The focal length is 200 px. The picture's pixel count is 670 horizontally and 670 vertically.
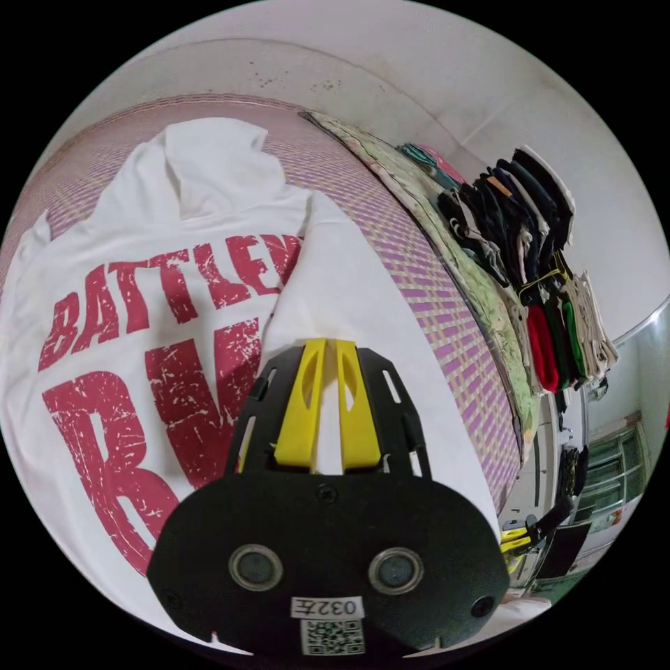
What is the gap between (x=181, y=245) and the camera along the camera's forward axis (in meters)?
0.131

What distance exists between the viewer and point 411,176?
25.05 inches

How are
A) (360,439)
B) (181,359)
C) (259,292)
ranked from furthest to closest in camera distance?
(259,292), (181,359), (360,439)

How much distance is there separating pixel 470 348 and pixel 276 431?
35.8 centimetres

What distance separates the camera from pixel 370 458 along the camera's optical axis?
6.2cm

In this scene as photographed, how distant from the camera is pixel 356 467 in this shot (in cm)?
6.1

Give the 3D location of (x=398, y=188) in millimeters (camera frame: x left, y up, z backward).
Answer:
(-183, 461, -465)

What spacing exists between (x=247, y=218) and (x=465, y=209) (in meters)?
0.598

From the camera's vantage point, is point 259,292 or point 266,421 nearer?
point 266,421

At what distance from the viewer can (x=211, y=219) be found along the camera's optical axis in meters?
0.154

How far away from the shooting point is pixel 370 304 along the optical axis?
0.632ft

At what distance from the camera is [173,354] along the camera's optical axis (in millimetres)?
106

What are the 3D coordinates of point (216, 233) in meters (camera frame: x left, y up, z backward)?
(0.117, 0.105, -0.153)

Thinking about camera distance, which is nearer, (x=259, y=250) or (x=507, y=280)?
(x=259, y=250)

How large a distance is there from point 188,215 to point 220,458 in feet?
0.733

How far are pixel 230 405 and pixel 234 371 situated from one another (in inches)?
0.92

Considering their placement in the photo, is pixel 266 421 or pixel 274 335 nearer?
pixel 266 421

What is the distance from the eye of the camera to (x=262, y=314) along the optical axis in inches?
5.80

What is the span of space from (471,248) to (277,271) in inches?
22.76

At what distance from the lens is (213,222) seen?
0.505 feet

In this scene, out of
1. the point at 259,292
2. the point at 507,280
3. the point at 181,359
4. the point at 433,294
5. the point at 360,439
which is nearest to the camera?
the point at 360,439

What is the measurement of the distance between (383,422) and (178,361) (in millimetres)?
130

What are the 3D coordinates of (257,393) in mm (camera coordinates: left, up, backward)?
(36, -23, -83)
